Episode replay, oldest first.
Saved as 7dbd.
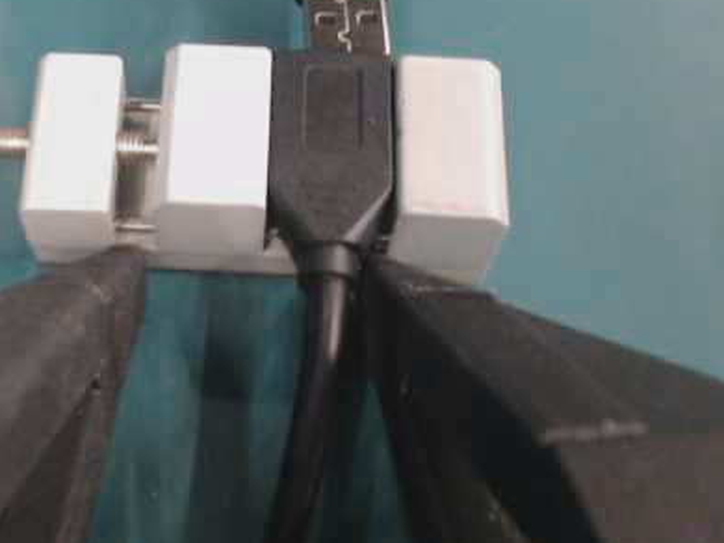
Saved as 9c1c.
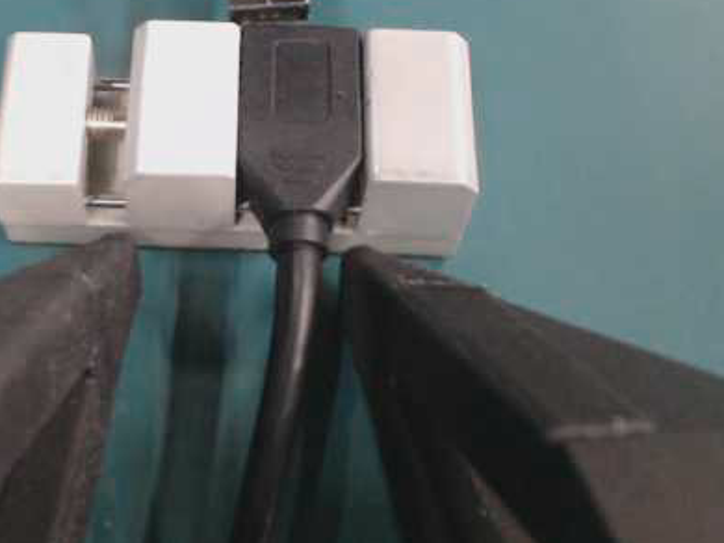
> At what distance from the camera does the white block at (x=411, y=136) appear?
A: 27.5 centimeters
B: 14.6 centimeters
B
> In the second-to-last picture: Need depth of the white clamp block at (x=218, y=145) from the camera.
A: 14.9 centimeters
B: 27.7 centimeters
A
